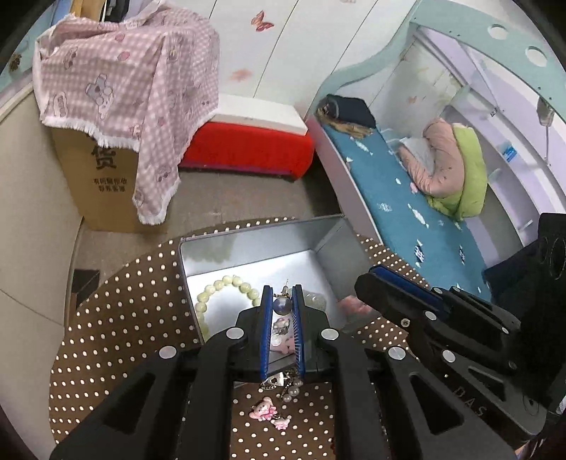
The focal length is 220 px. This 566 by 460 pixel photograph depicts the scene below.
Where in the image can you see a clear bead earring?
(282,305)

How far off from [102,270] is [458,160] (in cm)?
197.2

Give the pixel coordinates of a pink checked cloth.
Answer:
(131, 78)

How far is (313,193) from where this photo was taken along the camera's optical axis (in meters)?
1.426

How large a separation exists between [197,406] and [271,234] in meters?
0.133

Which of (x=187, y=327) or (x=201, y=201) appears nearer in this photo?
(x=187, y=327)

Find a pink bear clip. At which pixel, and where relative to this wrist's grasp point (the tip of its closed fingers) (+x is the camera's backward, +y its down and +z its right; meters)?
(264,410), offset (-0.002, 0.103, -0.016)

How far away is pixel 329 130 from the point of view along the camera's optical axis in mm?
1132

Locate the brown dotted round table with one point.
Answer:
[120,318]

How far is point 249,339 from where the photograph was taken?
7.9cm

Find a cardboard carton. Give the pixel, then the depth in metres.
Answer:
(103, 184), 0.586 metres

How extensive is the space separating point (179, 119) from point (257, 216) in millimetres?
681

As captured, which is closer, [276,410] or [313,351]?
[313,351]

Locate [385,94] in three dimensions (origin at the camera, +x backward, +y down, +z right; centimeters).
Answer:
(-120.8, -103.0, 72.7)

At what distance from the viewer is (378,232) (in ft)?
2.667

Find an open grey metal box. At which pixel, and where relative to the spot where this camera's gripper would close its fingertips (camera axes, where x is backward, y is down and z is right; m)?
(248, 241), offset (-0.029, -0.032, -0.026)

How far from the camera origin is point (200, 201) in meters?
1.077

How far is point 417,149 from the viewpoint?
3.861 ft

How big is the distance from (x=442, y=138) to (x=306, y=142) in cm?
90.1

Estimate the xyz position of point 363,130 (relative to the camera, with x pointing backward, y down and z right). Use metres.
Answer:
(-1.177, -0.666, 0.493)

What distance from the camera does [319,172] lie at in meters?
1.577

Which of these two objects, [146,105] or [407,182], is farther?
[407,182]

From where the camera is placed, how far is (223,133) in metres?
0.961
